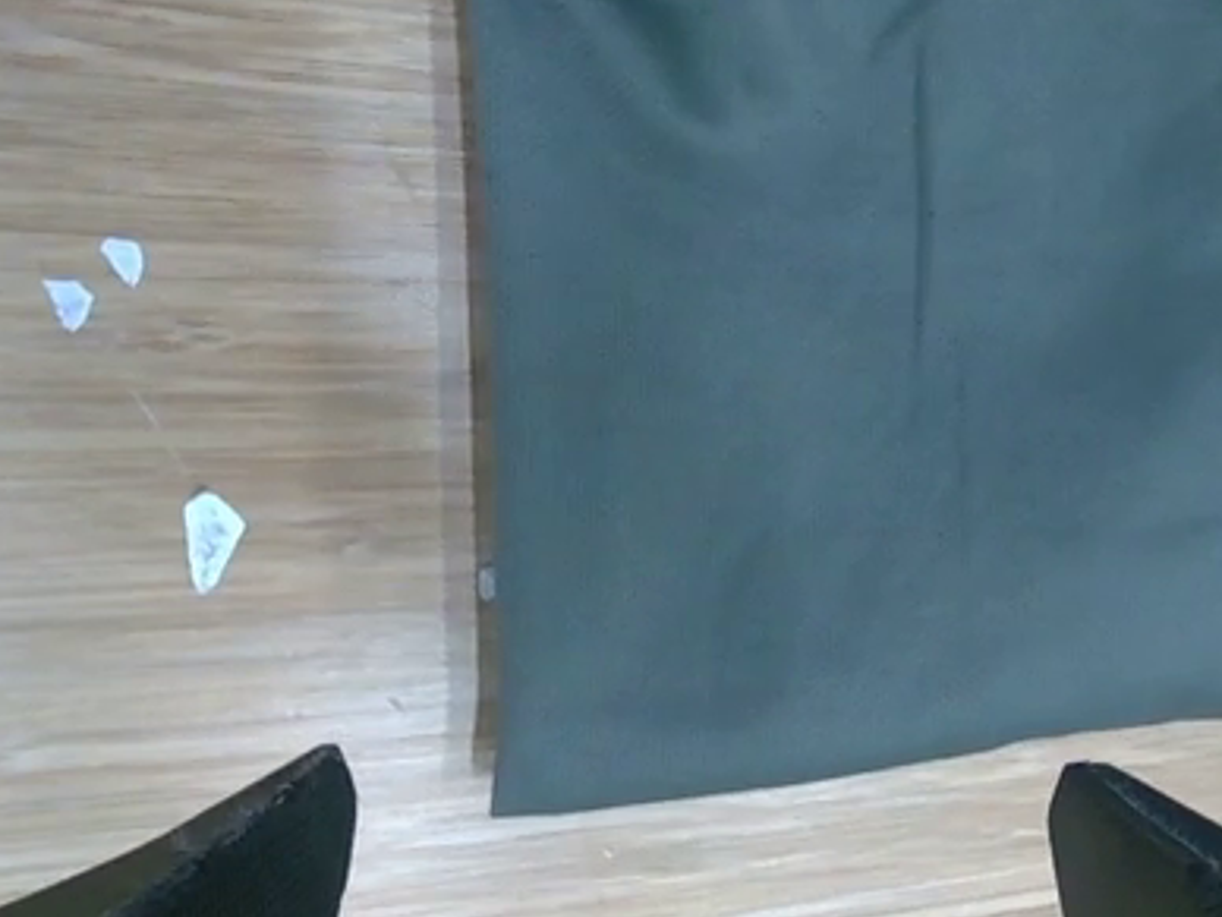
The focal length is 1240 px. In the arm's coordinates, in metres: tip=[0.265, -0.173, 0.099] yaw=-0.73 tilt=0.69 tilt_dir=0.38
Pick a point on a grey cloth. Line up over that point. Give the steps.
Grey cloth: pixel (977, 247)
Spot straight below the gripper: (556, 620)
Gap right in the image ≈ 0.077 m
Gap up in the image ≈ 0.065 m
Image right, in the arm's axes = (cos(yaw), sin(yaw)) = (cos(-0.73), sin(-0.73)) = (0.745, -0.667)
Image up, in the arm's axes = (-sin(yaw), cos(yaw)) = (0.667, 0.745)
Move = gap right * image right + gap up * image up = 0.077 * (0.745, -0.667) + 0.065 * (0.667, 0.745) = (0.101, -0.003) m
Goal = tip + move = (0.265, -0.173) + (0.101, -0.003) = (0.366, -0.176) m
Distance to move = sqrt(0.101^2 + (-0.003)^2) = 0.101 m
Lined up before the move (within 0.02 m)? 0.101 >= 0.02, so no
